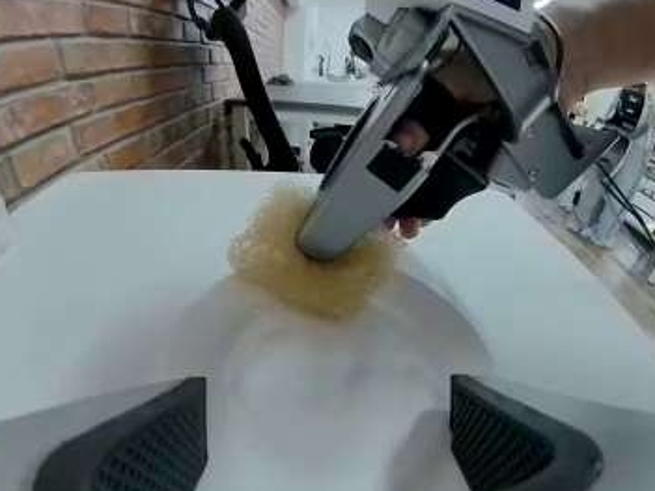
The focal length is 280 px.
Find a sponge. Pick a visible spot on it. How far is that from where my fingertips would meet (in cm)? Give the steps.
Where the fingertips would meet: pixel (352, 374), depth ≈ 11.0 cm
Sponge: pixel (308, 264), depth ≈ 15.6 cm
Forward = object depth - fingertip depth = 15.6 - 11.0 = 4.6 cm
Right of the fingertips ≈ -2.2 cm
Down from the fingertips ≈ -4.3 cm
Total distance = sqrt(forward^2 + right^2 + down^2) = sqrt(4.6^2 + (-2.2)^2 + (-4.3)^2) = 6.7 cm
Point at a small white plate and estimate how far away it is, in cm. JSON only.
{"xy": [331, 411], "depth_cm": 10.8}
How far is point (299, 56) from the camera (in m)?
2.289
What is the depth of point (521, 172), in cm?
13.3
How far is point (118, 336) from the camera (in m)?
0.125
